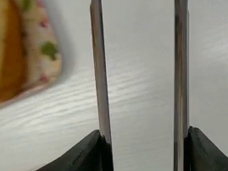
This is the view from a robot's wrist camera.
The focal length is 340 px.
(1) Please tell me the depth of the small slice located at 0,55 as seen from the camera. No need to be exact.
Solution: It's roughly 29 cm from the lens.
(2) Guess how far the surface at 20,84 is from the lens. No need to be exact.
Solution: The camera is 32 cm from the surface at 20,84.
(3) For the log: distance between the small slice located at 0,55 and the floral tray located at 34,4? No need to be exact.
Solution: It comes to 6 cm.
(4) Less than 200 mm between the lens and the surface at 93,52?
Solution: no
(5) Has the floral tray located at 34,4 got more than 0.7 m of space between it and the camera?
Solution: no
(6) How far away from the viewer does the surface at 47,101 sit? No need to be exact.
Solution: That's 33 cm.
